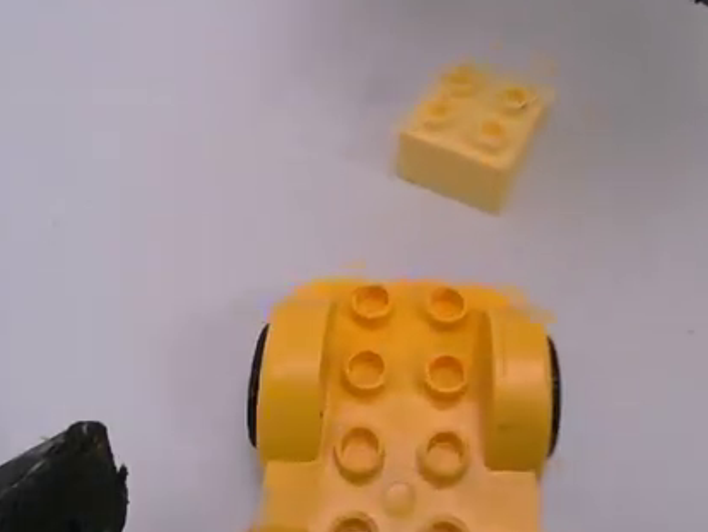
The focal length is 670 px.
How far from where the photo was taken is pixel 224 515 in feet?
0.48

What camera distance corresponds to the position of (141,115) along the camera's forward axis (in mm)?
214

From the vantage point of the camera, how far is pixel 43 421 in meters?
0.16

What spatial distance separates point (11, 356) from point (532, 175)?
14.5cm

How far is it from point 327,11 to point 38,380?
15.7 cm

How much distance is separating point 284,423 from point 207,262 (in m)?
0.07

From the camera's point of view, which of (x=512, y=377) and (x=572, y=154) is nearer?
(x=512, y=377)

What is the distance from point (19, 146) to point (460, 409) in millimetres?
154

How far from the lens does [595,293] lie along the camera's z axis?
173mm

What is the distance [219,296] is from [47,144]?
0.08m

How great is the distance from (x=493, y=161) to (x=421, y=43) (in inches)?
3.13

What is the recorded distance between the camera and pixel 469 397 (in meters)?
0.14

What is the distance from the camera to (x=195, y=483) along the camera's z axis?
0.15 metres

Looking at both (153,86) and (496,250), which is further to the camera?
(153,86)

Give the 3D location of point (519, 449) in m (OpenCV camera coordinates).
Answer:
(0.032, 0.035, 0.127)

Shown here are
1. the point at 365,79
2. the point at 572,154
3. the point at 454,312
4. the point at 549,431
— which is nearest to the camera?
the point at 549,431

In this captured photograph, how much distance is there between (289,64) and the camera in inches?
8.95

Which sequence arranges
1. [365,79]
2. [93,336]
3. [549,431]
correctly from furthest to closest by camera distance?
1. [365,79]
2. [93,336]
3. [549,431]

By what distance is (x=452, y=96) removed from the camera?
0.618 feet

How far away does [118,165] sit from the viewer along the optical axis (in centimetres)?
20.2

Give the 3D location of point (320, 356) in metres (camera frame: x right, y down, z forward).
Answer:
(-0.006, 0.017, 0.130)

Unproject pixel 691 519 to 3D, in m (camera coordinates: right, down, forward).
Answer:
(0.073, 0.055, 0.141)

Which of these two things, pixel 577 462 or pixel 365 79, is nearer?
pixel 577 462
